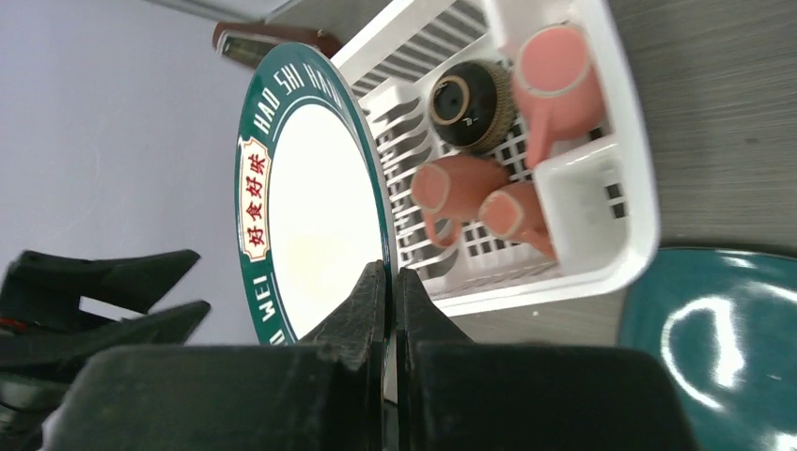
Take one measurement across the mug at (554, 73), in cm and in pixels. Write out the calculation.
Physical size: about 9.6 cm
Edges: (546, 28), (566, 139)
Size in pixels = sqrt((566 - 546)^2 + (139 - 28)^2) = 113 px
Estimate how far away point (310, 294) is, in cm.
24.8
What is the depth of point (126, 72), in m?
0.726
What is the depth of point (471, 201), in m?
0.433
